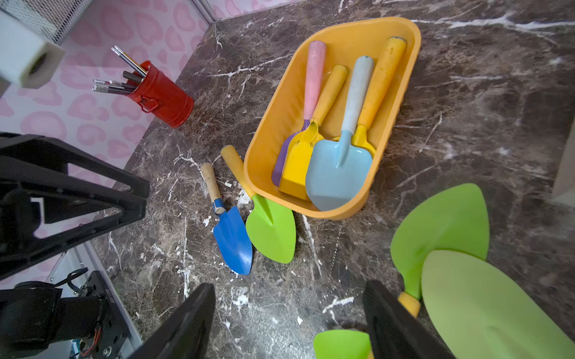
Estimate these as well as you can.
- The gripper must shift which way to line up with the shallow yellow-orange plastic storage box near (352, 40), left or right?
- Hmm, right.
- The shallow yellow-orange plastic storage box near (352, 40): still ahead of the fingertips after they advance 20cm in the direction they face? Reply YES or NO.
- YES
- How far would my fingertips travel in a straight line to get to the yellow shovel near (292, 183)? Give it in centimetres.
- 19.4cm, roughly.
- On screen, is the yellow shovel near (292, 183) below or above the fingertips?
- In the image, the yellow shovel near (292, 183) is above the fingertips.
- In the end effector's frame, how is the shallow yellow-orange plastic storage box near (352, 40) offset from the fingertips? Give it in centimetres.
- It's 9.2cm to the right, 12.5cm up and 27.2cm forward.
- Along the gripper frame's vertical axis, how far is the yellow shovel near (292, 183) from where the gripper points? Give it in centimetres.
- In the gripper frame, the vertical correction needed to align with the yellow shovel near (292, 183) is 4.3cm down.
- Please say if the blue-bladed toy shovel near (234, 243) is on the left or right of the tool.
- Left, that's it.
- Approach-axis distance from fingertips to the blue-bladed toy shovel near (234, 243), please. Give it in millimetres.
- 168mm or so.
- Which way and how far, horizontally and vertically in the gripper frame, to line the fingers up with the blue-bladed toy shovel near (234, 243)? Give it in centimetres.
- In the gripper frame, pointing the fingers straight at the blue-bladed toy shovel near (234, 243) calls for a shift of 7.8cm to the left and 12.7cm down.
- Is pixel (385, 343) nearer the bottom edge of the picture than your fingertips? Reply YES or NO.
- YES.
